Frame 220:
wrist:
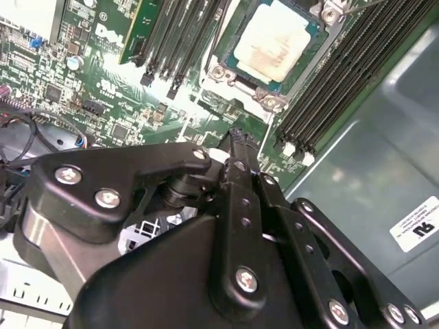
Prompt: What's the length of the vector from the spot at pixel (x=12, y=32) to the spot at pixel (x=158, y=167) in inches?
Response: 7.2

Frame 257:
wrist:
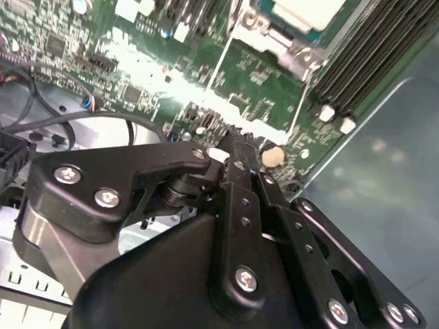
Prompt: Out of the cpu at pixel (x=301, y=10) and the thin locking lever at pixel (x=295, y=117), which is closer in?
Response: cpu

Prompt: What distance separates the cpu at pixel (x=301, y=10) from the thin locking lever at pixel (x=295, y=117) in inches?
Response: 3.0

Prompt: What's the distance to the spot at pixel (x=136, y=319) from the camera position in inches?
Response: 2.0

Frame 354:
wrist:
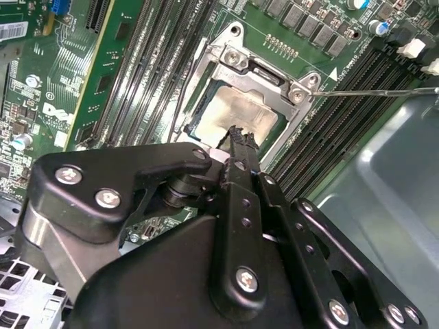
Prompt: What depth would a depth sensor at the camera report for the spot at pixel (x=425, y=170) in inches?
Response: 5.9

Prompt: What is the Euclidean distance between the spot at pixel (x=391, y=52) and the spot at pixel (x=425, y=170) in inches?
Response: 2.7

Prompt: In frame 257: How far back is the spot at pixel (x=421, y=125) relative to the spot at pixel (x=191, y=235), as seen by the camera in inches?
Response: 3.5

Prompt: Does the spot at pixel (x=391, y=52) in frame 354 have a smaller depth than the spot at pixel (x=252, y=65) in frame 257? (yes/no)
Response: Yes.

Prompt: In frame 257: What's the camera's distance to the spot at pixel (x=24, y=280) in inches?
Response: 7.7

